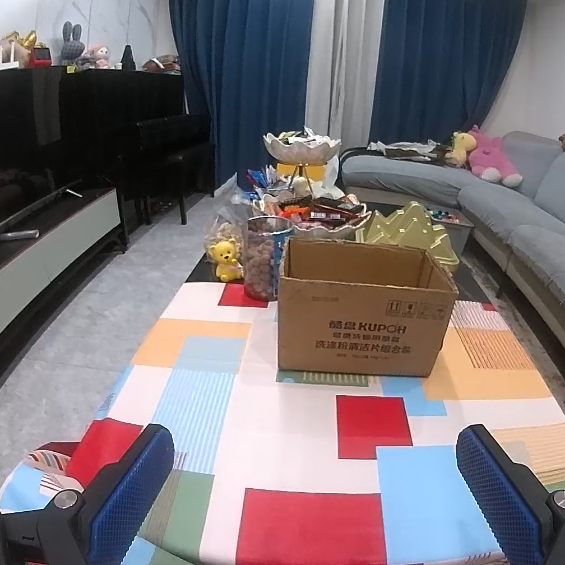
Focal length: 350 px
If I tell someone standing where the camera is to look left of the yellow bear toy to find the black piano, is that correct advice? Return JSON. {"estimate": "yes"}
Sorting the yellow bear toy and the black piano by pixel row counted from the top, smallest first, which ends up first in the list: the yellow bear toy or the black piano? Return JSON. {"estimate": "the black piano"}
A list sorted from nearest to farthest from the camera puts the yellow bear toy before the black piano. Is that order correct or wrong? Return JSON. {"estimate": "correct"}
If the picture were gradually cropped from its right side, which of the yellow bear toy or the black piano would survive longer? Return JSON. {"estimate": "the black piano"}
Is `depth(the black piano) - depth(the yellow bear toy)` negative or positive? Return JSON. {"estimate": "positive"}
